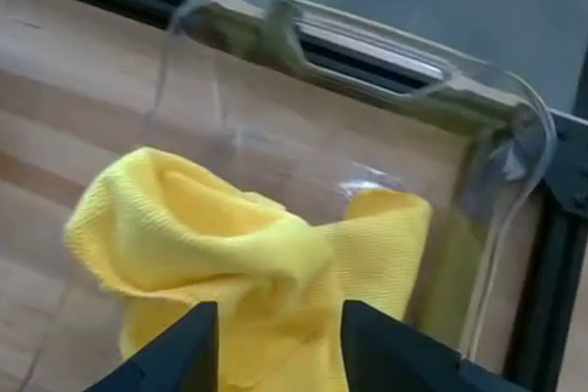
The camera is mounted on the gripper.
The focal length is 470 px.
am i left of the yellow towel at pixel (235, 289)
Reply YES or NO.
NO.

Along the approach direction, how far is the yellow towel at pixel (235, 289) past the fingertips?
Only counting the approach direction, the yellow towel at pixel (235, 289) is forward of the fingertip plane by 0.074 m.

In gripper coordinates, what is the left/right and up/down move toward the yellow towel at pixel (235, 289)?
Aligning the claw with the yellow towel at pixel (235, 289) in the tool frame takes 0.013 m left and 0.028 m down.

